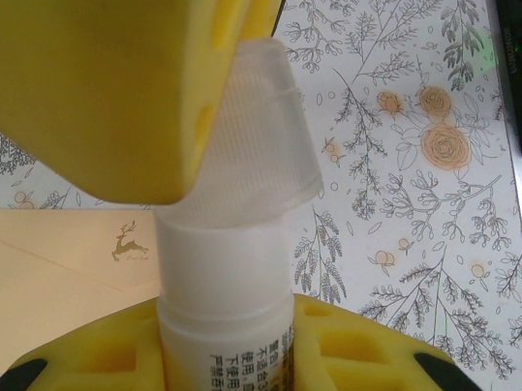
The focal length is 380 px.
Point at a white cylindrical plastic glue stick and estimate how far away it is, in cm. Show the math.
Pixel: (225, 304)
Edge pixels: (156, 214), (284, 231)
Span in pixels = √((284 − 156)² + (231 − 214)²) = 129 px
Actual span ≈ 2.0 cm
Depth = focal length × actual span / span in pixels = 380 × 2.0 / 129 = 5.9 cm
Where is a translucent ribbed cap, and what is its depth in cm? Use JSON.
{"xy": [260, 168], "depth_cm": 5.5}
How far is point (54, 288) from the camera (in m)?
0.26
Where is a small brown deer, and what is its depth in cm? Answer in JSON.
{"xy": [121, 248], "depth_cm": 26.7}
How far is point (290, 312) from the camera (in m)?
0.07
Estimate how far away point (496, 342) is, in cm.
25.4
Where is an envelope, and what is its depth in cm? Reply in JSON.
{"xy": [52, 270], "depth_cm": 26.2}
